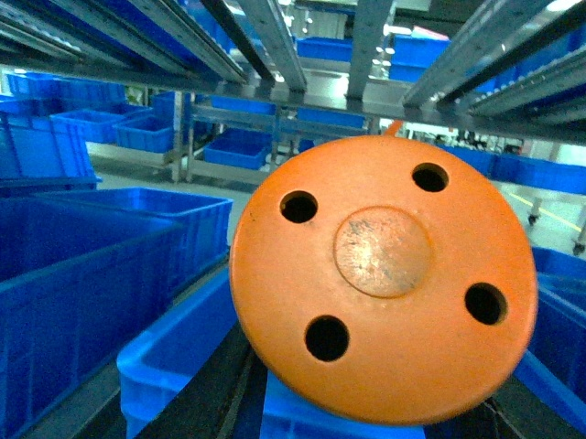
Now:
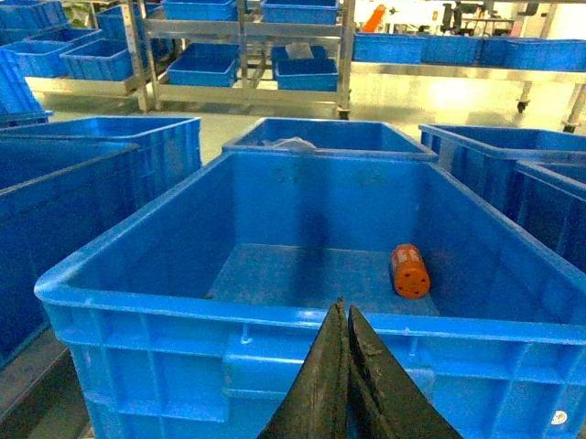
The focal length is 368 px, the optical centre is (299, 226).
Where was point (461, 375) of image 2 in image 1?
out of view
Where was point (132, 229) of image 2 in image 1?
[188, 313]
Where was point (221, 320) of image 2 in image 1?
[274, 415]
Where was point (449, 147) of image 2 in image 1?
hidden
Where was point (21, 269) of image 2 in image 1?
[69, 331]
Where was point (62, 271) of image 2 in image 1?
[138, 349]
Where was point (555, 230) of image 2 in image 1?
[565, 359]
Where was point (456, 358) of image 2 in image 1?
out of view
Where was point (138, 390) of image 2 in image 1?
out of view
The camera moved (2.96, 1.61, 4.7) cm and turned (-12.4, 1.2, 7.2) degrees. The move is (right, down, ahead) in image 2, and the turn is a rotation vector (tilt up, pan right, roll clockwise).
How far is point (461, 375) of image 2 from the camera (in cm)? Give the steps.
Same point in image 1: out of view, so can't triangulate
Depth by eye ≈ 18.1 cm
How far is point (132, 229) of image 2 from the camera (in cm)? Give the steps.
Same point in image 1: (188, 313)
Lens distortion: small
With the camera's turn undone = (188, 313) rotated by (12.4, -1.2, -7.2) degrees = (190, 246)
Parallax in x = 190 − 132 = 58 px
Pixels from centre = 190 − 299 = -109 px
Depth = (focal length × move right − pixels from centre × move ahead) ÷ parallax = (368 × 2.96 − (-109) × 4.7) ÷ 58 = (1089.28 − (-512.3)) ÷ 58 = 1601.58 ÷ 58 = 27.6 cm
